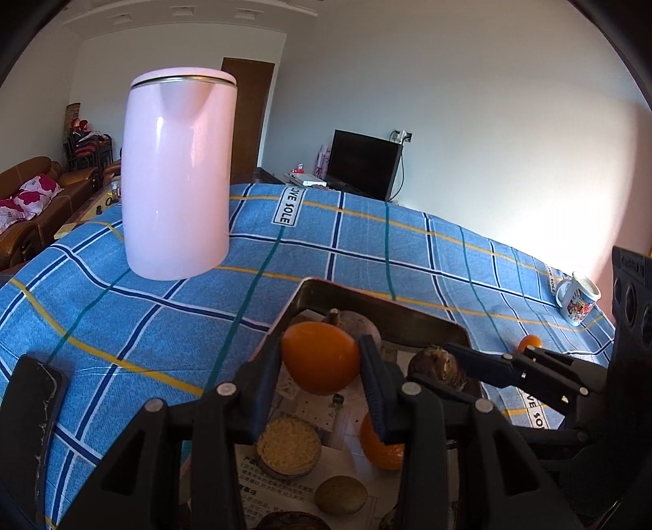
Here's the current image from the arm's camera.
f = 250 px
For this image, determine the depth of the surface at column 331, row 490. roughly 9.4 cm
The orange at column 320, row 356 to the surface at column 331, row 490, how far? roughly 7.6 cm
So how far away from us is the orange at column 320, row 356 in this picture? roughly 10.5 cm
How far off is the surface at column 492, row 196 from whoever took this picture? roughly 107.4 cm
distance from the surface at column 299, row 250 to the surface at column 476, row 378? roughly 25.9 cm
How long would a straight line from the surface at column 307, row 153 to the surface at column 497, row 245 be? roughly 272.6 cm
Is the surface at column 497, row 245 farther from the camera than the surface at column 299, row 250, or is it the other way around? the surface at column 497, row 245
